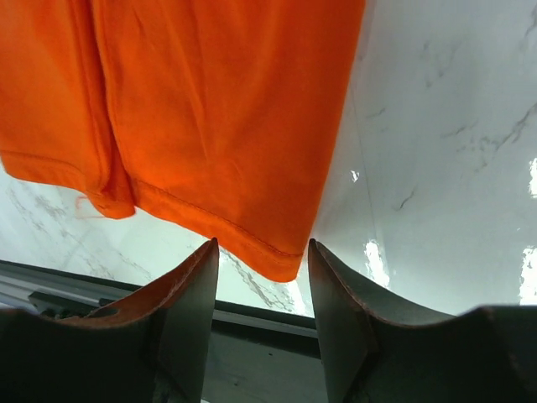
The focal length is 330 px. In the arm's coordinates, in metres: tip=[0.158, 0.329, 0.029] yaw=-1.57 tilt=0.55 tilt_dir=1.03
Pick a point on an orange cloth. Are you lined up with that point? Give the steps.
Orange cloth: at (189, 111)
Where the gripper would land: (270, 238)
Error right in the picture ≈ -0.042 m
Error up in the picture ≈ 0.053 m
Picture right, in the arm's axes = (cos(yaw), sin(yaw)) = (cos(-1.57), sin(-1.57)) = (0.001, -1.000)
Picture up, in the arm's axes = (-sin(yaw), cos(yaw)) = (1.000, 0.001)
Move = error right * picture right + error up * picture up = -0.042 * (0.001, -1.000) + 0.053 * (1.000, 0.001) = (0.053, 0.042) m
New position = tip + move = (0.158, 0.329) + (0.053, 0.042) = (0.211, 0.371) m
Length of the move = sqrt(0.053^2 + 0.042^2) = 0.068 m
Lined up (within 0.02 m)? 0.068 >= 0.02, so no
